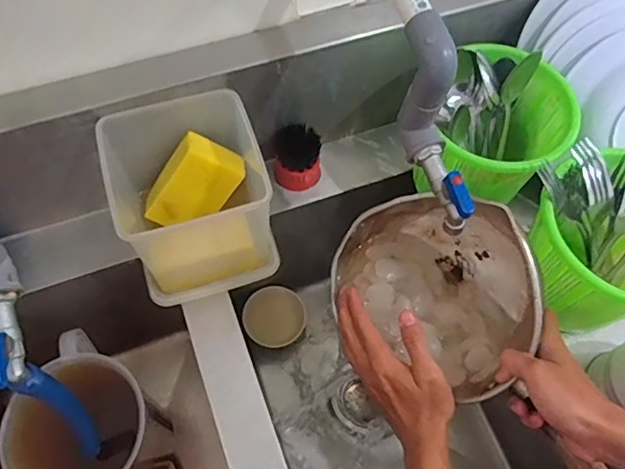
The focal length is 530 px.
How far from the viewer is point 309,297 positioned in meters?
0.802

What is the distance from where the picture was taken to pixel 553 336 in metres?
0.446

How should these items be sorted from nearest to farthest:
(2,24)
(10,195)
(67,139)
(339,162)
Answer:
(2,24) < (67,139) < (10,195) < (339,162)

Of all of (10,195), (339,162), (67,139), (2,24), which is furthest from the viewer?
(339,162)

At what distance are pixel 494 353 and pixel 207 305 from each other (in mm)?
296

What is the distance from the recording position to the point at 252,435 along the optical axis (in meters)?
0.513

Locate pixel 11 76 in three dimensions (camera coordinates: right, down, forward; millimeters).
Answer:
(-264, -139, 465)

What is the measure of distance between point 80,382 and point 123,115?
28.8 centimetres

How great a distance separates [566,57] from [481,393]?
392mm

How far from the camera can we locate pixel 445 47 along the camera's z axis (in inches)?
14.56

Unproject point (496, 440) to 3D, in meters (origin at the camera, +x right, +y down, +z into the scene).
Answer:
(0.257, 0.289, 0.742)

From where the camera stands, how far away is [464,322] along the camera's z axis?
530mm

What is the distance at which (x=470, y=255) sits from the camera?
0.532m

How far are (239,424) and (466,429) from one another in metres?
0.383

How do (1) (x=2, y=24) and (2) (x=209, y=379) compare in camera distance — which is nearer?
(1) (x=2, y=24)

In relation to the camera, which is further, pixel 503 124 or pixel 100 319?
pixel 100 319

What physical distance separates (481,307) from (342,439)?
34.1 centimetres

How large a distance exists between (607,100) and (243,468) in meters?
0.560

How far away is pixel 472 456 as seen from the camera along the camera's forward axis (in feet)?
2.433

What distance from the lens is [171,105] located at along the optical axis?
0.508m

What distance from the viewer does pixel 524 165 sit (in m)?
0.494

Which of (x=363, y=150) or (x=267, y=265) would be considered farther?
(x=363, y=150)

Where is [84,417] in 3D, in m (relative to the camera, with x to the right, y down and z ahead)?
(-0.204, 0.163, 0.474)
